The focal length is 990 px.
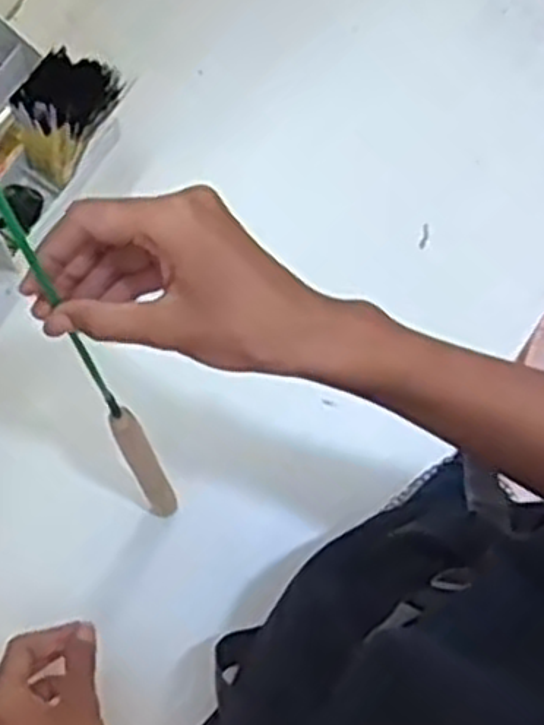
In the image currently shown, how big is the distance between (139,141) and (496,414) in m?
0.452

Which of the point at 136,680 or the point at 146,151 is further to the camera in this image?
the point at 146,151

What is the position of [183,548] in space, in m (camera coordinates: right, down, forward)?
(-0.068, 0.142, 0.747)

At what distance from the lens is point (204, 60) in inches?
31.59

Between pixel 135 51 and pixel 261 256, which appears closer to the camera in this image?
pixel 261 256

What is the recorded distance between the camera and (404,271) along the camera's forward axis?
31.79 inches

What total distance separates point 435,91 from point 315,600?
1.423 ft

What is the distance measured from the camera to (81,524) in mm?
734

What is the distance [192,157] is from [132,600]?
0.352m

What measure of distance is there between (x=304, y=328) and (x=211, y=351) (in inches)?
1.67

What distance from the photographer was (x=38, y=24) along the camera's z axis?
78.6cm

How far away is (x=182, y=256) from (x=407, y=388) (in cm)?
11.5

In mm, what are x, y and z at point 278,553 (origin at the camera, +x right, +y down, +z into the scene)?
(4, 146, 757)

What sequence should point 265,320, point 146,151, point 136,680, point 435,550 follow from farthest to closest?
point 146,151 > point 136,680 > point 435,550 > point 265,320

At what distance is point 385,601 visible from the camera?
0.546 meters

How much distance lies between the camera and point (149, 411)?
2.390ft

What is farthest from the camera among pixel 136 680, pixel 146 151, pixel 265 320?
pixel 146 151

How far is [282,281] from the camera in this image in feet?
1.489

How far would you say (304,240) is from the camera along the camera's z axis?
806 mm

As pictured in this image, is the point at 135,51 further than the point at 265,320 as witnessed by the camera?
Yes

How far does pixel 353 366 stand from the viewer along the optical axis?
0.440 metres

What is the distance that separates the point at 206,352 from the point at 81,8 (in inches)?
18.78

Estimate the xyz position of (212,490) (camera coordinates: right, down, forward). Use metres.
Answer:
(-0.046, 0.098, 0.749)
